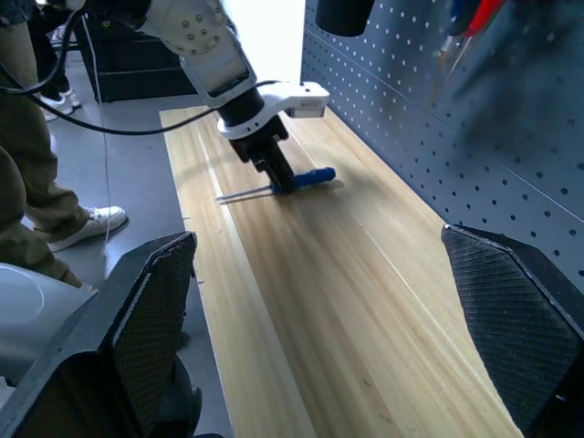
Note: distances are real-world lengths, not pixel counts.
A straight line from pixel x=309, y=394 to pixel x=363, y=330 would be 7.4 cm long.
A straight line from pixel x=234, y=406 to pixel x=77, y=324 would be 23.8 cm long.
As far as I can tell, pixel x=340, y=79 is 59.1 cm from the camera.
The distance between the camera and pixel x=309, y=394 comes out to 27.3 cm.
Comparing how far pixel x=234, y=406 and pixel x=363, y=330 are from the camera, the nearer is pixel x=234, y=406.
